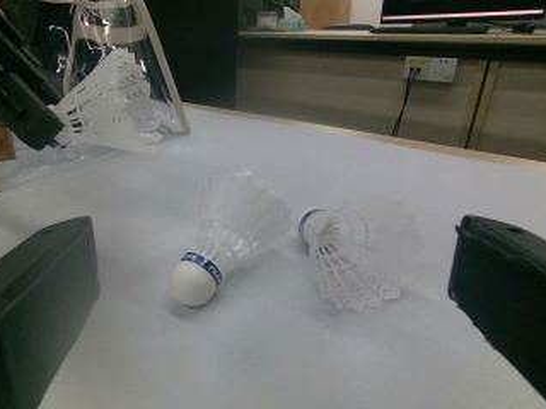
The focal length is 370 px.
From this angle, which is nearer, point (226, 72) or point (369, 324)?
point (369, 324)

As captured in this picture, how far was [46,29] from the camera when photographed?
347mm

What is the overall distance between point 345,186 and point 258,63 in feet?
4.513

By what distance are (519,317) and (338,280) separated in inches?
5.62

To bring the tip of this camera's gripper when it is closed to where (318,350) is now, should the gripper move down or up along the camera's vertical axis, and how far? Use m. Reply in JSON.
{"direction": "down", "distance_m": 0.063}

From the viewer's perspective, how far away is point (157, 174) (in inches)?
14.47

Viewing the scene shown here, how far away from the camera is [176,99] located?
0.485 metres

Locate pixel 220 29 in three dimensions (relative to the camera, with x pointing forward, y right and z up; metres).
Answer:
(1.134, -0.162, 0.541)

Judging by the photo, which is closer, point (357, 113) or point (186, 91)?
point (186, 91)

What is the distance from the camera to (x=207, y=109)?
0.614 meters

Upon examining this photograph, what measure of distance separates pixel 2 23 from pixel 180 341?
0.243 m

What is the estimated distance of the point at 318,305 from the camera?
0.206 m

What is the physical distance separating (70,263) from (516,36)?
1.340 m

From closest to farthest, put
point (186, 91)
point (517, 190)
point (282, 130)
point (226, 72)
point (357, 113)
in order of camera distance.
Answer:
point (517, 190)
point (282, 130)
point (186, 91)
point (226, 72)
point (357, 113)

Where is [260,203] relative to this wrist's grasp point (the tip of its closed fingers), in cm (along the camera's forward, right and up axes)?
(11.0, -0.7, 0.7)

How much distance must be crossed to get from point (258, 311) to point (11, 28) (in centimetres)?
25.4

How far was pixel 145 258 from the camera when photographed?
0.789ft

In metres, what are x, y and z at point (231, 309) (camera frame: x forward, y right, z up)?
(0.201, -0.023, -0.057)

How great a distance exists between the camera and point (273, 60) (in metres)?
1.541

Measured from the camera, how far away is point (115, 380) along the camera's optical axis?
15.7 centimetres

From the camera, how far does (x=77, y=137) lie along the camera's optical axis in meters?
0.213

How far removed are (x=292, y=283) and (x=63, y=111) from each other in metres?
0.170

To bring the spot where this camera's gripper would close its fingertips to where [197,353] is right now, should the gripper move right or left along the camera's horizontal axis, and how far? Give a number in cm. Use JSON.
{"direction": "left", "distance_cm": 3.5}

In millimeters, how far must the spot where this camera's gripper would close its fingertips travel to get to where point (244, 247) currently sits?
104

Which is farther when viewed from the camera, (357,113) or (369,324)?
(357,113)

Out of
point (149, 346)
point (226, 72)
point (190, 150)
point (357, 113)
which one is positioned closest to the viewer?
point (149, 346)

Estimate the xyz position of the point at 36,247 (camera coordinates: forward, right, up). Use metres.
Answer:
(0.061, -0.041, -0.008)
